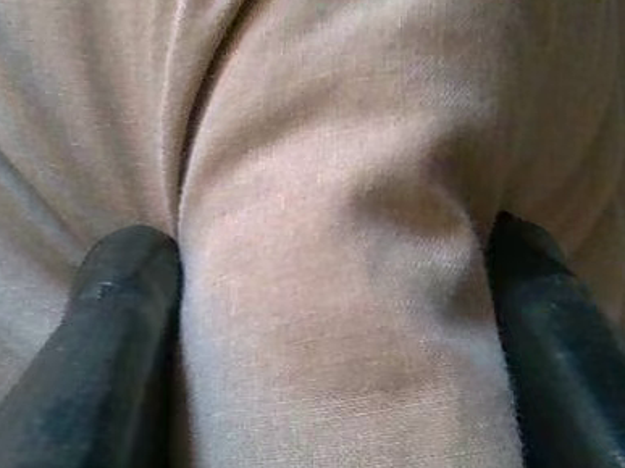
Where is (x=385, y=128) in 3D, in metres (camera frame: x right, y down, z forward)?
(0.008, -0.011, 0.071)

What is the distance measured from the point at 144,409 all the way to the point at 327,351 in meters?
0.019

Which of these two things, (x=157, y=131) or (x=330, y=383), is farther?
(x=157, y=131)

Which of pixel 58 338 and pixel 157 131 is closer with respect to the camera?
pixel 58 338

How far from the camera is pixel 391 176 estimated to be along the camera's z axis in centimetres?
6.9

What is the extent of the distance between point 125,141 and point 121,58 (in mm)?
11

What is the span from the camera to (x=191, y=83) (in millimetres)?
82

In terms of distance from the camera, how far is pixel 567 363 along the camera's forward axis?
64 mm

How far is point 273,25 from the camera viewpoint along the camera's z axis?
0.078m

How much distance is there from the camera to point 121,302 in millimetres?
71

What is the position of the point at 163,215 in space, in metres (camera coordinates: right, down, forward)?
(-0.020, -0.002, 0.089)

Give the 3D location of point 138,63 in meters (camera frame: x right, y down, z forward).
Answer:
(-0.023, -0.023, 0.088)

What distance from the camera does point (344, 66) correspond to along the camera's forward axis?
75 mm

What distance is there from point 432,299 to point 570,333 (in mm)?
15

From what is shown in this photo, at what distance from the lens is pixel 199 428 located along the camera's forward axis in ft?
0.222

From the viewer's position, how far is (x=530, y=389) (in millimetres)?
67

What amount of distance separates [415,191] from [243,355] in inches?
1.00

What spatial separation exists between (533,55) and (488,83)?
0.44 inches

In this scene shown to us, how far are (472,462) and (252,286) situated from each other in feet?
0.095

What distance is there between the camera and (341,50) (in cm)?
7.6
